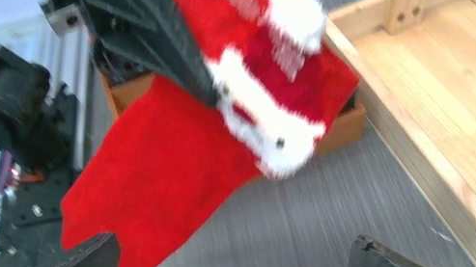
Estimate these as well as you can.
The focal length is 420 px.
Measured only along the gripper's pointing direction, how far away from the fingertips is the sock at column 170, row 165 in cm?
Approx. 6.8 cm
Lateral offset direction of the sock at column 170, row 165 relative to the TCP: left or right?
Left
